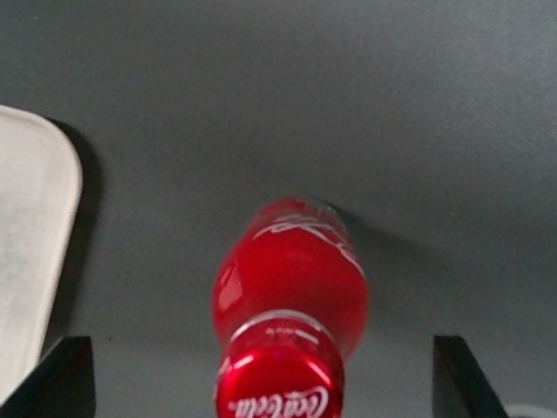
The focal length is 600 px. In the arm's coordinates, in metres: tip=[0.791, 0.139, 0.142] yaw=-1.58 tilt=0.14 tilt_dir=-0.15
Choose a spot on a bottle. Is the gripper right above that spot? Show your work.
Bottle: pixel (291, 291)
Where the gripper would land: (255, 349)
Gap right in the image: about 0.010 m
Gap up in the image: about 0.013 m
Image right, in the arm's axes = (cos(yaw), sin(yaw)) = (cos(-1.58), sin(-1.58)) = (-0.009, -1.000)
Image up, in the arm's axes = (-sin(yaw), cos(yaw)) = (1.000, -0.009)
Move = gap right * image right + gap up * image up = 0.010 * (-0.009, -1.000) + 0.013 * (1.000, -0.009) = (0.013, -0.010) m
New position = tip + move = (0.791, 0.139) + (0.013, -0.010) = (0.804, 0.129) m
Length of the move = sqrt(0.013^2 + (-0.010)^2) = 0.016 m
Lined up (within 0.02 m)? 0.016 < 0.02, so yes
